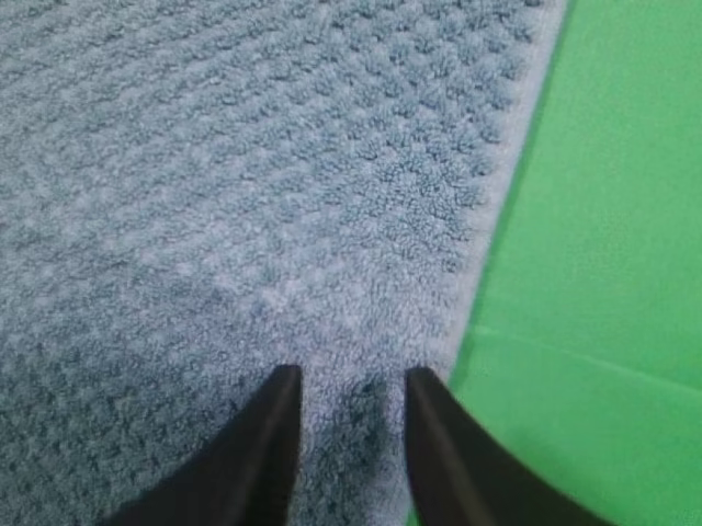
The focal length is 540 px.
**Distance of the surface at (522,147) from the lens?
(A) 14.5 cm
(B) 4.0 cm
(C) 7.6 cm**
A

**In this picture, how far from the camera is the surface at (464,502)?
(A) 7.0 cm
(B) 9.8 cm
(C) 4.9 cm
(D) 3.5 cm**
A

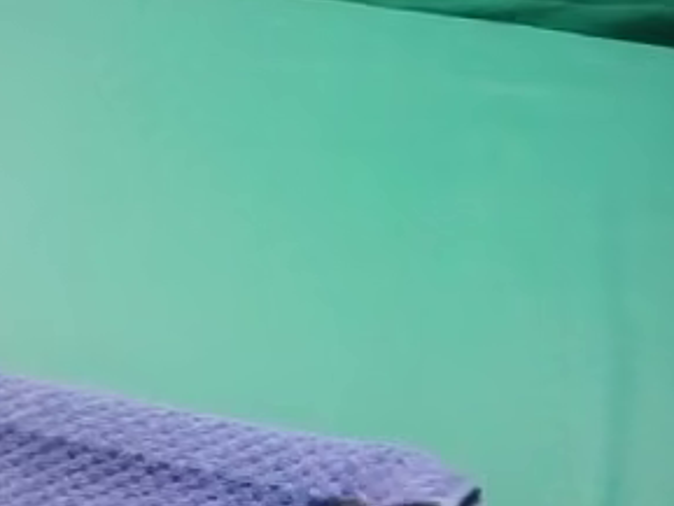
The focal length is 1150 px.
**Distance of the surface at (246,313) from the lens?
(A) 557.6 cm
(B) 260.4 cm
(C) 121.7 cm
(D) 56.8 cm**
D

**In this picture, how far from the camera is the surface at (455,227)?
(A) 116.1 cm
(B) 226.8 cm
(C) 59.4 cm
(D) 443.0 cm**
C

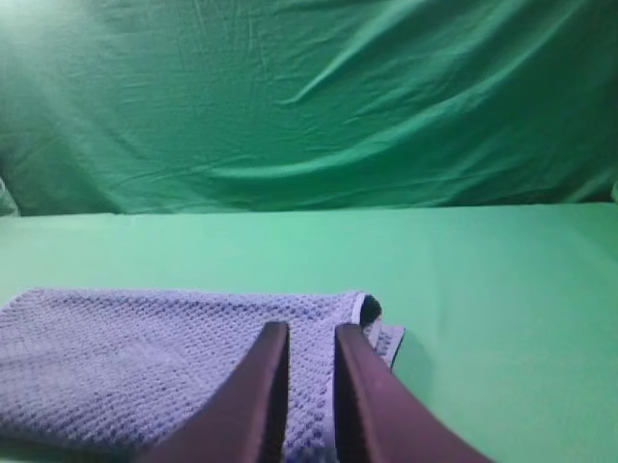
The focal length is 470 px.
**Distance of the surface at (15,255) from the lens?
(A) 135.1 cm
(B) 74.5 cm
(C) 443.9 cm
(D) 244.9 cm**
B

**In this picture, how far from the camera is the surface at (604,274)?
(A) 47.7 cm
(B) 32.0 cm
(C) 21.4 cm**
A

